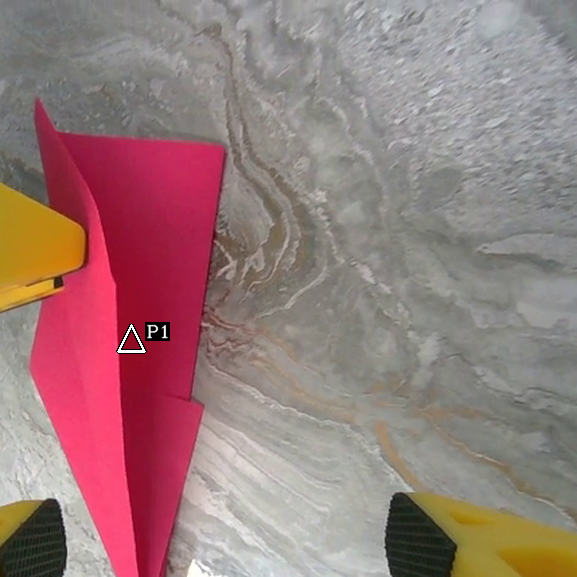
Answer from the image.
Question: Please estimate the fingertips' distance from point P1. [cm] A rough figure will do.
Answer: Approximately 13cm

